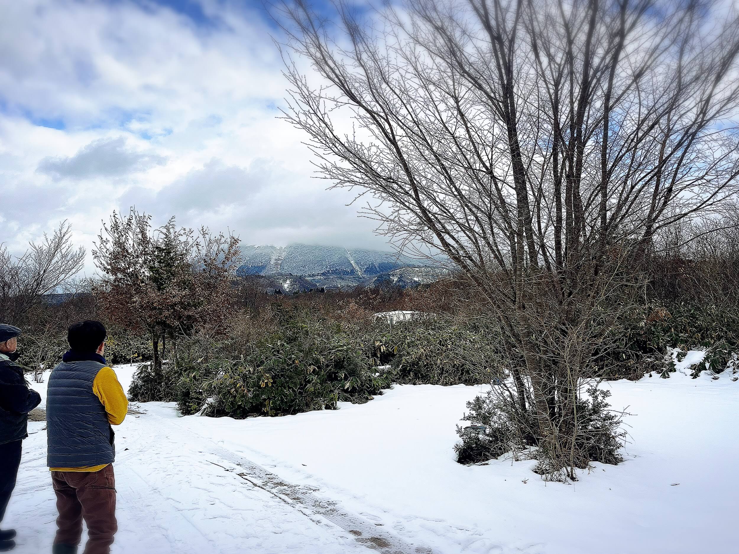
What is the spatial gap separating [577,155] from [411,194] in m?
1.72

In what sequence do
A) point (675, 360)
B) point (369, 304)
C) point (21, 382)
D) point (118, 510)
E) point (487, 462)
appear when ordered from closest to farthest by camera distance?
point (21, 382), point (118, 510), point (487, 462), point (675, 360), point (369, 304)

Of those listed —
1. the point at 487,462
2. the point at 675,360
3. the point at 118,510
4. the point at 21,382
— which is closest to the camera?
the point at 21,382

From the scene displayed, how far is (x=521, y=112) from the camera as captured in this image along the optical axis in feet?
14.8

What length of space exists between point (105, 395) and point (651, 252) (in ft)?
16.8

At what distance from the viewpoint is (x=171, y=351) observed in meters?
13.8

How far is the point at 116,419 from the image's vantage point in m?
2.96

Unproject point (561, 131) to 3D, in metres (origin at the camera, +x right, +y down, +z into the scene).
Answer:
(1.92, -1.46, 4.42)

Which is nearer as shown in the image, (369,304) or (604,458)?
(604,458)

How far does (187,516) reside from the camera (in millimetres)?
3904

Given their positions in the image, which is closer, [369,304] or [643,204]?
[643,204]

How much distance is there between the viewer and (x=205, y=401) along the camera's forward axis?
8922 millimetres

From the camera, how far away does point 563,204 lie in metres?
4.62

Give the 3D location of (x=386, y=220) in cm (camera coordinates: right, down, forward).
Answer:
(18, -58, 459)

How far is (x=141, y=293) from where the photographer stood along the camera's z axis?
10.7 m

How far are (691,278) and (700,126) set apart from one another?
11329 millimetres

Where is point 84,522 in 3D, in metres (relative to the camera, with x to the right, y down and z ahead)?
(-2.34, 2.03, 3.65)

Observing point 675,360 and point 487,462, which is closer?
point 487,462

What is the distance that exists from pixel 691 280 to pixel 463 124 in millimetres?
13291

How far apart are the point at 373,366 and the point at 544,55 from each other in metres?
8.05

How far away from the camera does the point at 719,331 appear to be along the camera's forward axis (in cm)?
1020

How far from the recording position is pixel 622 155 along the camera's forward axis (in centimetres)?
445

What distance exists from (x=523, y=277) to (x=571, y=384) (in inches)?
43.6
